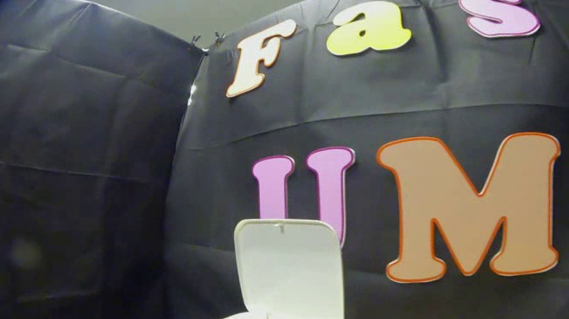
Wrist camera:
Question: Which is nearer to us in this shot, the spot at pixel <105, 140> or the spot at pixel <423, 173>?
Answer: spot at pixel <423, 173>

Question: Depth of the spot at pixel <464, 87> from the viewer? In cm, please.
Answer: 49.1

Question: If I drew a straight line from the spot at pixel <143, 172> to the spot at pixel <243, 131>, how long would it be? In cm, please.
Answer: 42.3

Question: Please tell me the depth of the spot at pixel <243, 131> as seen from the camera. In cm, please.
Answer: 85.1

